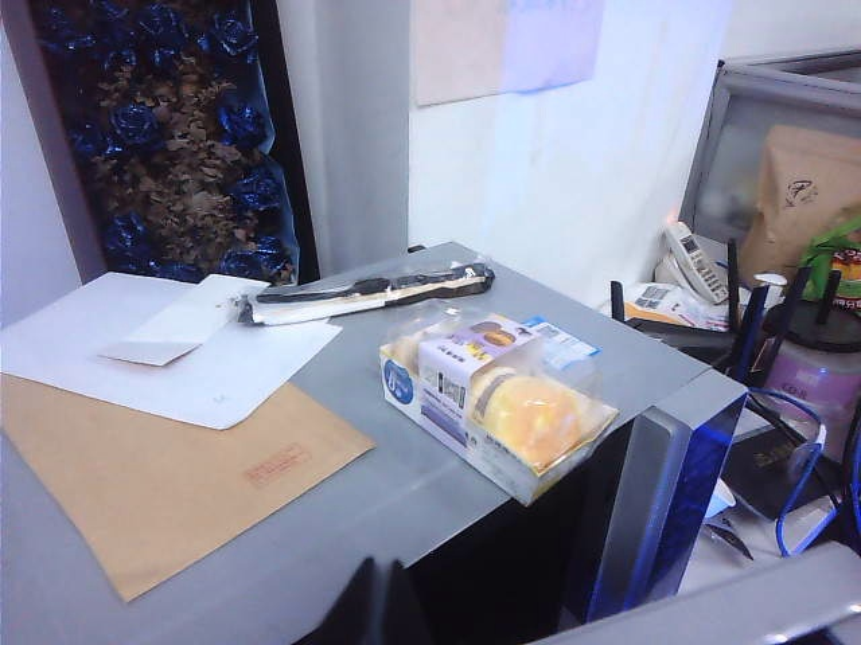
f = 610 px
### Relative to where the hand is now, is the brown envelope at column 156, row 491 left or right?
Left.

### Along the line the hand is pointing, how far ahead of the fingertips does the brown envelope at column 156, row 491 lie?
Approximately 0.171 metres.

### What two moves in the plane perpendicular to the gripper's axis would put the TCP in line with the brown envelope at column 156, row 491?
0.140 metres left / 0.151 metres down.

